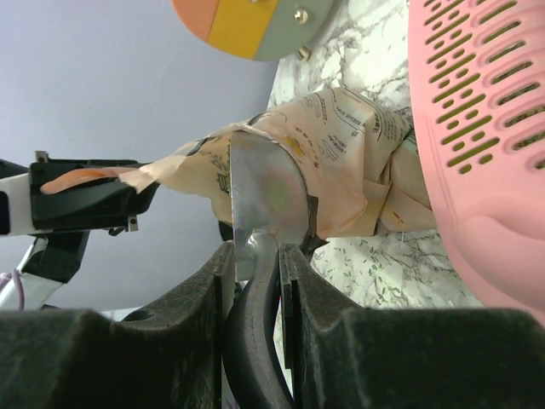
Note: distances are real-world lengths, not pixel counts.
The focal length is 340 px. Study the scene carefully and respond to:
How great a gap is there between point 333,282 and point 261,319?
325 millimetres

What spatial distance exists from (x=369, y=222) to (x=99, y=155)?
0.660m

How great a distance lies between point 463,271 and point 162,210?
77.0 centimetres

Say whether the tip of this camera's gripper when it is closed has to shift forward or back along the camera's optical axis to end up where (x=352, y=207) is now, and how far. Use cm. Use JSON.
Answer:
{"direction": "forward", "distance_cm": 9.4}

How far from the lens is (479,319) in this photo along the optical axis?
0.111 ft

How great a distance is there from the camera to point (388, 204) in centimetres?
28.6

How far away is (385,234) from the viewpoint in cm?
33.8

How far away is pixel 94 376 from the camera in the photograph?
3.6 centimetres

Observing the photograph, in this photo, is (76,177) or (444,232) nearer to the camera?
(444,232)

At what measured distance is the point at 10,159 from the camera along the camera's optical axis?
2.283 feet

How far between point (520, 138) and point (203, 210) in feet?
2.556

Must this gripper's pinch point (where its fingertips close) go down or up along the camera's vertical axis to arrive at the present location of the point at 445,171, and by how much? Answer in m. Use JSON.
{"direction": "up", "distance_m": 0.035}

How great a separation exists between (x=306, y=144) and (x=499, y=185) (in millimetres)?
125

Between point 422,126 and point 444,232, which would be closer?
point 444,232

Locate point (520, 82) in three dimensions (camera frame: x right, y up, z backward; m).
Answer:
(0.109, 0.055, -0.147)

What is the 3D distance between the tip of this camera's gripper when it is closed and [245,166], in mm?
39

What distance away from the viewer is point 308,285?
93 millimetres

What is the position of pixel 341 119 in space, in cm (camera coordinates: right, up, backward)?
(5.2, 6.7, -26.0)

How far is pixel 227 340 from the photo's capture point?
9.6cm

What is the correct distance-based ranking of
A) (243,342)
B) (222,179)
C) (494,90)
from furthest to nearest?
(222,179) > (494,90) > (243,342)

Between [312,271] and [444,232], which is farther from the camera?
[444,232]

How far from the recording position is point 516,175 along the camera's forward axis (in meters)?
0.137

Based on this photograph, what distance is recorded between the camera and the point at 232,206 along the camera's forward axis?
0.153m

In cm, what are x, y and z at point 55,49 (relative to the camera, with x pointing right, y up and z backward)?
(-42.7, 30.5, -64.7)

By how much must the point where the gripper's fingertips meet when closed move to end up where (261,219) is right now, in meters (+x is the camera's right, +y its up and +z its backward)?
(0.001, 0.012, -0.006)

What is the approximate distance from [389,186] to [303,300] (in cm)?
21.4

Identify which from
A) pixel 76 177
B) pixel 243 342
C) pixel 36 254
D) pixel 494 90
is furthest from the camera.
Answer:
pixel 36 254
